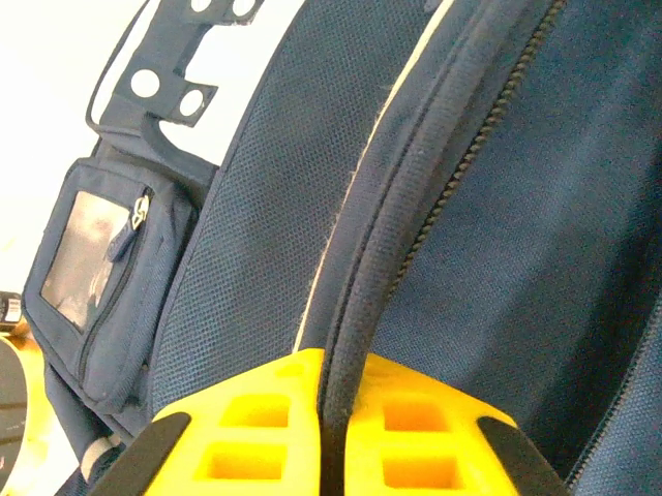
Figure out whether the surface at (323, 192) or the surface at (409, 221) is nearer the camera.
The surface at (409, 221) is closest.

How far back from the lens is the surface at (334, 358)?
It's 6.6 cm away.

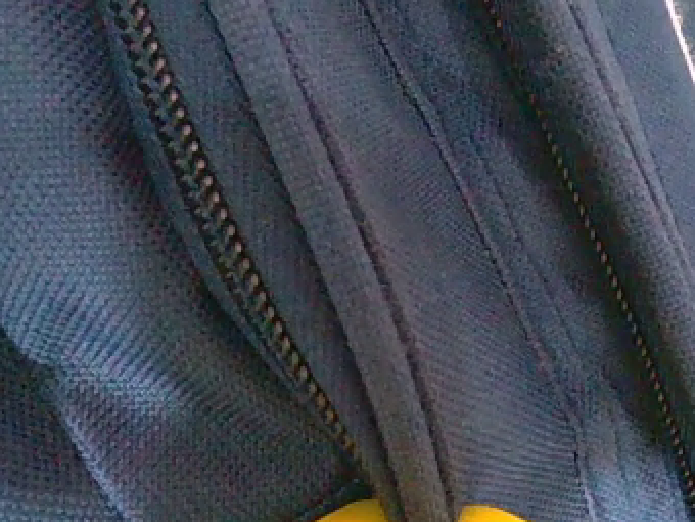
How far back from the lens is the surface at (479, 424)?
It's 9.0 cm away.

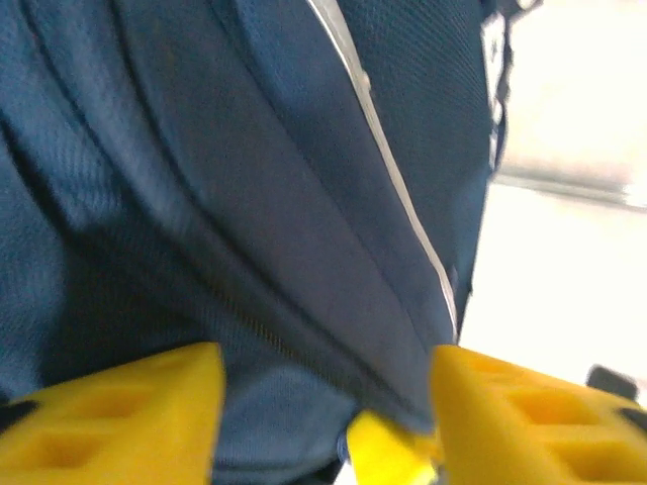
How far back from the lens is the surface at (601, 113)?
It's 55.5 cm away.

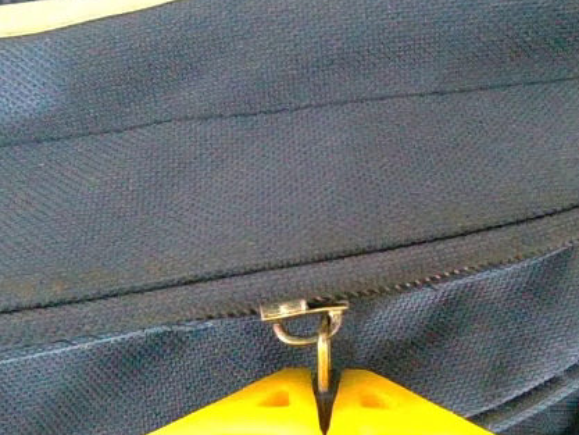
How far back from the lens is the surface at (240, 25)?
It's 9.0 cm away.

